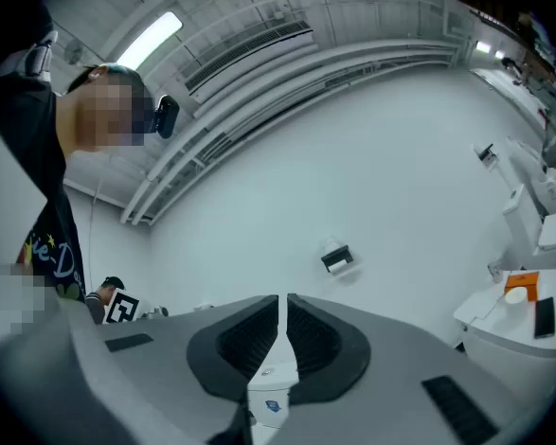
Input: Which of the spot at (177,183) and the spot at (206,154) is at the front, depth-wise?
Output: spot at (206,154)
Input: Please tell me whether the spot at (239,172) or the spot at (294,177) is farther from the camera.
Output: spot at (239,172)
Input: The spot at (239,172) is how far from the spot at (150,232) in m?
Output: 1.75
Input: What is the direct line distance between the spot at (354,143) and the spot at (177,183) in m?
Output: 2.05
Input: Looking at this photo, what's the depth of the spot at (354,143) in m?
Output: 0.99
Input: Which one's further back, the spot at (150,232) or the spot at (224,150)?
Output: spot at (150,232)
